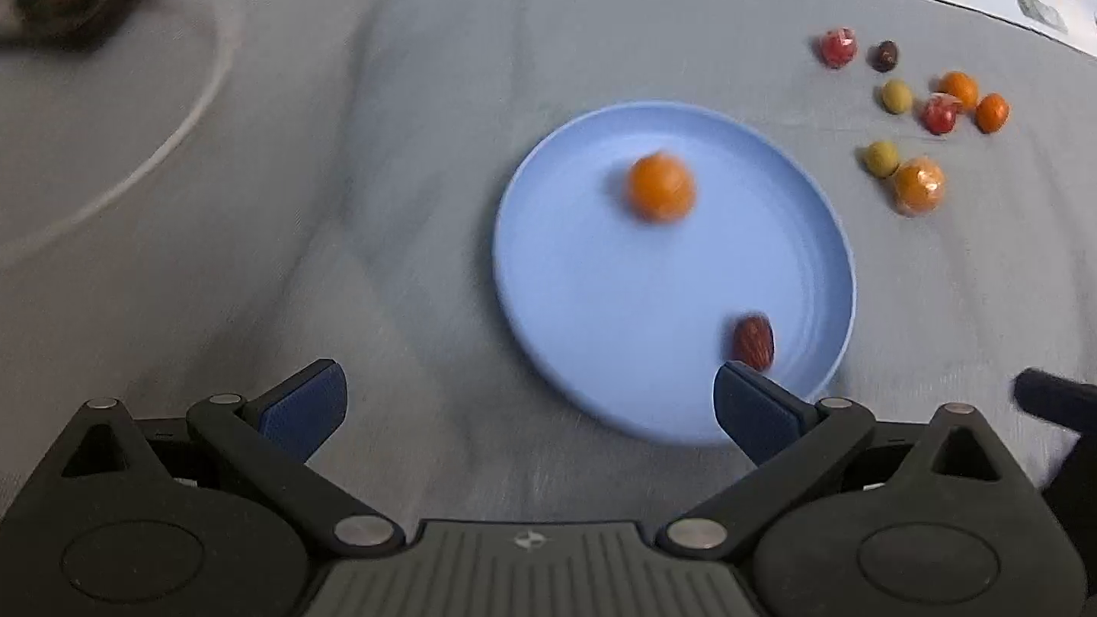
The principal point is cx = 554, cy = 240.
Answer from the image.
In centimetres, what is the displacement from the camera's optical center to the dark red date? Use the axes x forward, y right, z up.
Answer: (27.0, 11.1, -5.7)
